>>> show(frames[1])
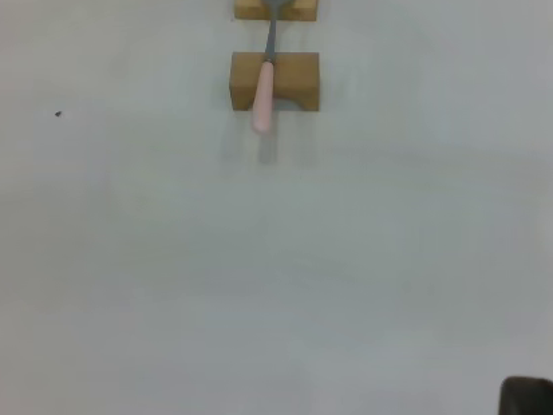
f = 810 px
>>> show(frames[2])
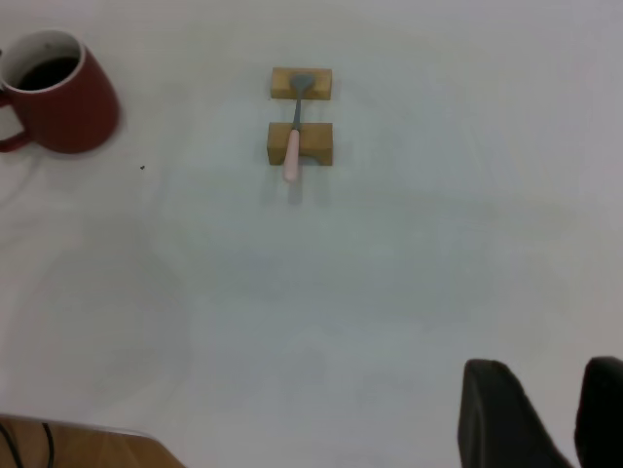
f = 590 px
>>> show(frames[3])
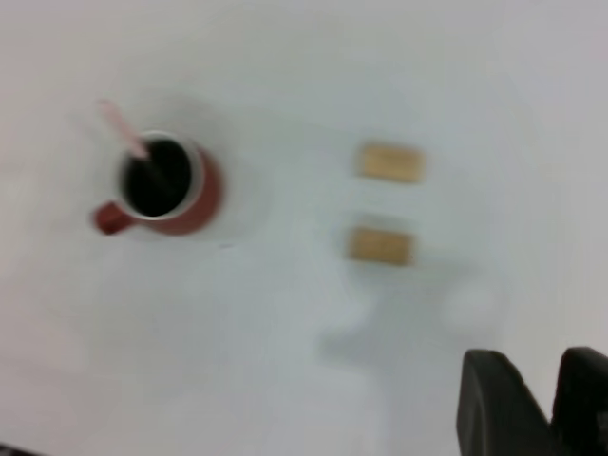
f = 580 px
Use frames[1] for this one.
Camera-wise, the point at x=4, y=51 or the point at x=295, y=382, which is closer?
point at x=295, y=382
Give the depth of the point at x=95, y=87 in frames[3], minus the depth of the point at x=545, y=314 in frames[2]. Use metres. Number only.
0.121
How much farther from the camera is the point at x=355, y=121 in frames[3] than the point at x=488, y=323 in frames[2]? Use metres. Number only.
0.108
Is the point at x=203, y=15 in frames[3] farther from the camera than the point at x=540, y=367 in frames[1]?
yes
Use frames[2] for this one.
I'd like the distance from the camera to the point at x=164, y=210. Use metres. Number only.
0.546
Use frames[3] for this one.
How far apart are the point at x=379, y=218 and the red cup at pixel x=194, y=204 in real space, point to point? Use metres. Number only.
0.188
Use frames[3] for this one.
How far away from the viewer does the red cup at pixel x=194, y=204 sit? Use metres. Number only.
0.530
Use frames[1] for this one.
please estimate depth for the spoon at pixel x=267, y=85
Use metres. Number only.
0.537
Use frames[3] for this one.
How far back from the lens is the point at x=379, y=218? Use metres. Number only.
0.588
